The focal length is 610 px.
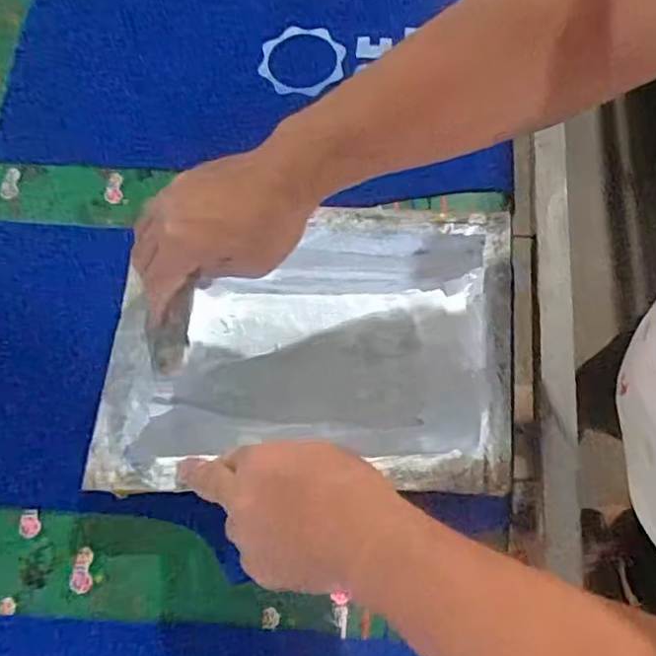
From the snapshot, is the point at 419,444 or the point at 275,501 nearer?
the point at 275,501

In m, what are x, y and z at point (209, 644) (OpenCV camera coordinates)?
(-0.084, 0.240, 0.491)

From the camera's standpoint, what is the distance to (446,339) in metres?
0.54

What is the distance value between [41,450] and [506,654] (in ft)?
1.40

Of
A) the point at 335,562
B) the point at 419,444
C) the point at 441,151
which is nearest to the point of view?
the point at 335,562

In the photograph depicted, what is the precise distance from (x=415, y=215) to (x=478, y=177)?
102 mm

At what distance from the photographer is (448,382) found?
0.53 meters

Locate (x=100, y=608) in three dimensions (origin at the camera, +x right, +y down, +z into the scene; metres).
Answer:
(-0.170, 0.217, 0.520)

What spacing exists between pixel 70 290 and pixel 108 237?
0.06m

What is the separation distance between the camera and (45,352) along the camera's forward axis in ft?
1.98

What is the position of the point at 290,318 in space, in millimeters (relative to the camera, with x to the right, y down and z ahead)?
(-29, -9, 566)

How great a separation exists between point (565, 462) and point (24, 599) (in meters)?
0.45

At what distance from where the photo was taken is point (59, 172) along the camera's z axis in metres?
0.66

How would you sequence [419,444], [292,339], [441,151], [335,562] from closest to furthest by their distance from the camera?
[335,562] < [441,151] < [419,444] < [292,339]

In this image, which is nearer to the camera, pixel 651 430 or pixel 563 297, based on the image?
pixel 651 430

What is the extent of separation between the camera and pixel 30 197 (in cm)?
65.6

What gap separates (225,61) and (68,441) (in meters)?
0.45

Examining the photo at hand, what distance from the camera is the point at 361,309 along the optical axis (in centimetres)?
56.1

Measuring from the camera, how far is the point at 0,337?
0.61 metres

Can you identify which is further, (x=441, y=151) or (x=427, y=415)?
(x=427, y=415)

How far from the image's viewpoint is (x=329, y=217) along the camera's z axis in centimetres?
54.3

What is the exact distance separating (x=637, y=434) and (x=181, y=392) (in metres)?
0.38

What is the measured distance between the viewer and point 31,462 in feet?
1.86
